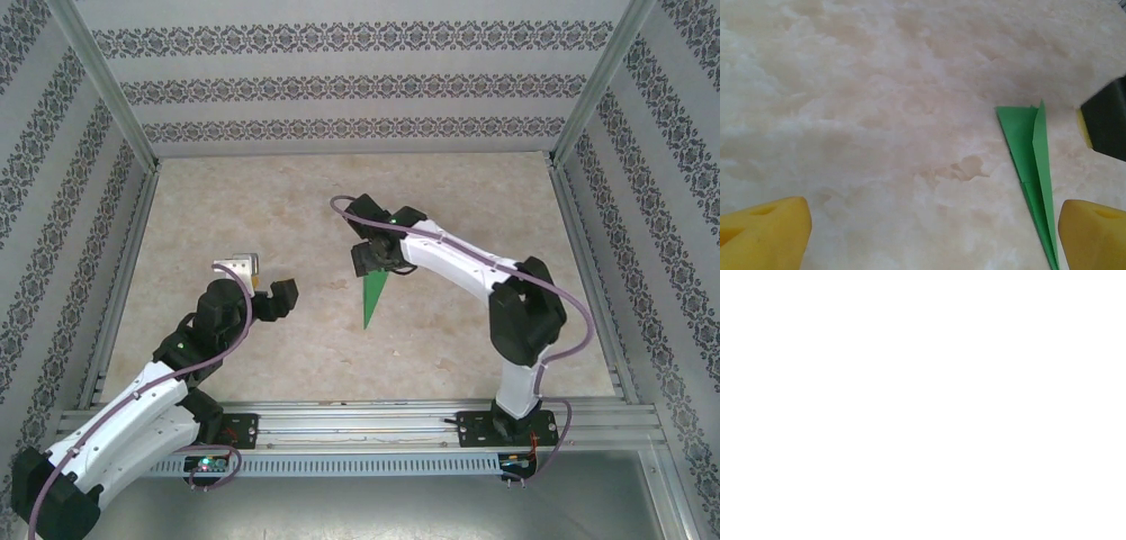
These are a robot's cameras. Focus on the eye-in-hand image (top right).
the plane seen at <1031, 150> left or right of hand: right
TCP to the plane seen at <1031, 150> along tool axis: 9 in
